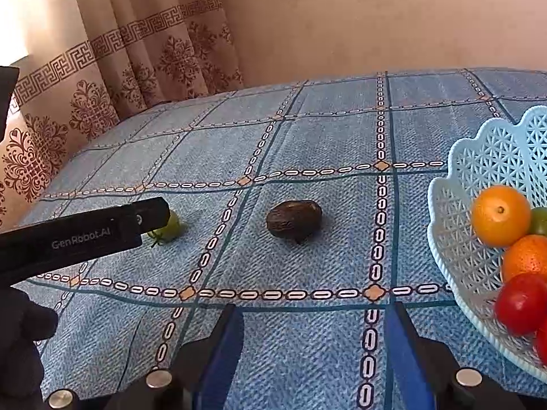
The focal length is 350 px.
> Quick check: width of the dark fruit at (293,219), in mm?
~37 millimeters
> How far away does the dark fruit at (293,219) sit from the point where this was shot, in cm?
~23.2 centimeters
